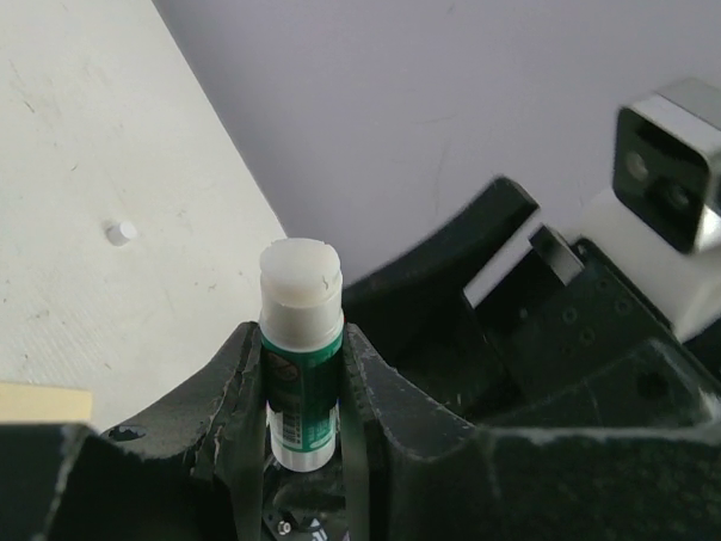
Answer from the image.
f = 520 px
Q: I want to know how far the white-green plastic tube at (300, 291) is from the camera. Answer in inches. A rough figure will do.
A: It's about 4 inches away.
Q: Estimate the depth separation of the spot at pixel (589, 159) relative to the spot at pixel (412, 312). Answer in inches. A rough figure will do.
A: It's 18 inches deeper.
Q: How far off is the spot at pixel (445, 71) from whoever took this picture? Answer in inches. A rough figure will do.
A: That's 27 inches.
